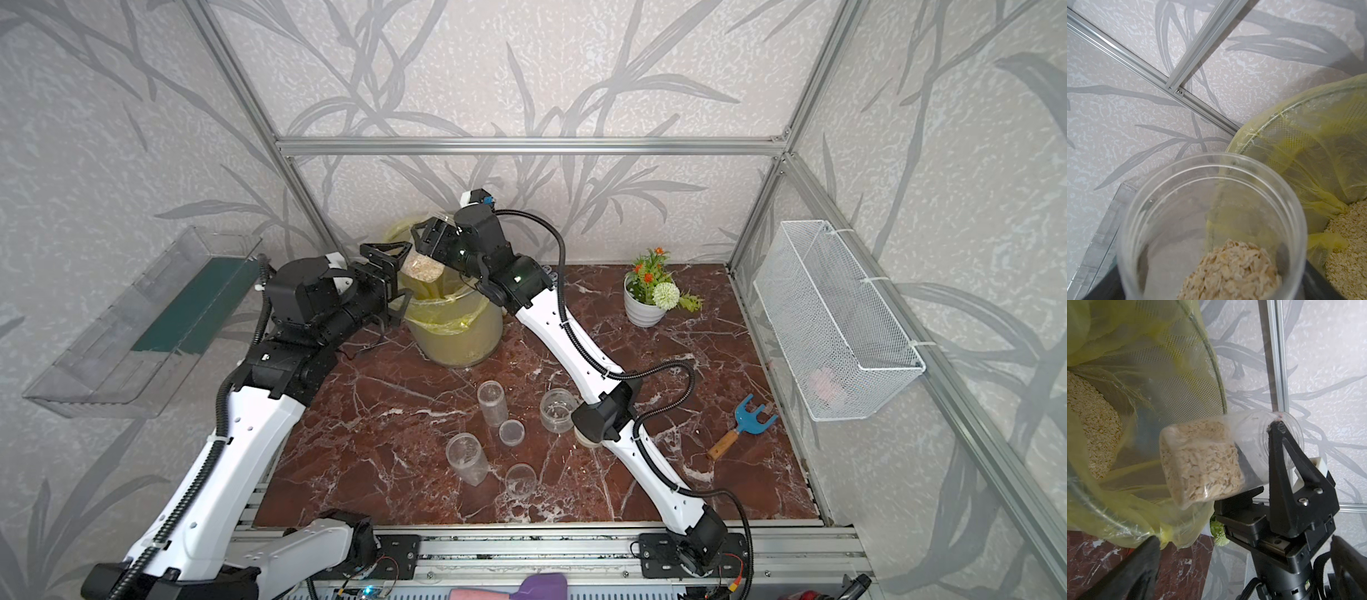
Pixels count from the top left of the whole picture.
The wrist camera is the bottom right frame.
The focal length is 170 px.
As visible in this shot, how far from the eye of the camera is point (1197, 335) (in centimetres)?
25.6

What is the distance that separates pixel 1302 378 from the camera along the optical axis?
1.374ft

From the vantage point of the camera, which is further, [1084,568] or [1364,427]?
[1364,427]

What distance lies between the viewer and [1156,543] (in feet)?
0.297

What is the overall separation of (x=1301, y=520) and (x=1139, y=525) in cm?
12.6

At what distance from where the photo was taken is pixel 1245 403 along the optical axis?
532 mm

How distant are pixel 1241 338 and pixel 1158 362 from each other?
21.9cm

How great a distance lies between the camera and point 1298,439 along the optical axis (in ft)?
0.515

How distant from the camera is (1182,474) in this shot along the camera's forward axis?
0.355 feet

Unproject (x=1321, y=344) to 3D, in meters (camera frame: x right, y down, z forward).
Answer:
(0.241, -0.228, 0.352)

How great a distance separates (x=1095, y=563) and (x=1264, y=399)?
0.550 m

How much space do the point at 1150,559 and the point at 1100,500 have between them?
6.3cm

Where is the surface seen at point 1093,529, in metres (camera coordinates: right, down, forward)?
(-0.080, 0.049, 0.128)

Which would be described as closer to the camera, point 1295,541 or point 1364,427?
point 1295,541

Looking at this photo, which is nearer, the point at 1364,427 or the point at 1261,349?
the point at 1261,349

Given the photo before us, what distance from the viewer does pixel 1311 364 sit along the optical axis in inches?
15.23

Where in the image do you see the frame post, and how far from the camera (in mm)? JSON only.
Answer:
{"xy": [1278, 351], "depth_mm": 363}

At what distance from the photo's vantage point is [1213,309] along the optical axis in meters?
0.380
